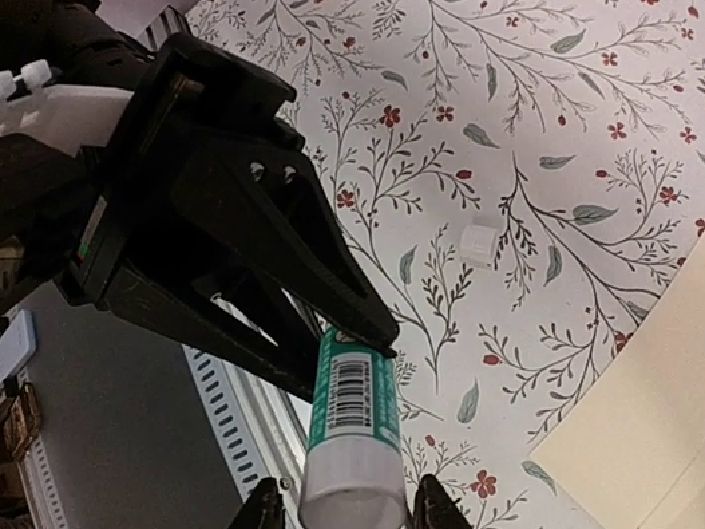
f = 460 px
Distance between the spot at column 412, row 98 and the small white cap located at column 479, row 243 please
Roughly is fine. 140 millimeters.
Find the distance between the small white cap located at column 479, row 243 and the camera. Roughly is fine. 292 millimeters.
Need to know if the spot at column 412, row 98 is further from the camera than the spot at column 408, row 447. Yes.
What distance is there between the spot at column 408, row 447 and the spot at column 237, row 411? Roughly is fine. 152 millimeters.
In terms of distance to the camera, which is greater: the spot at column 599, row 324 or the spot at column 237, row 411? The spot at column 237, row 411.
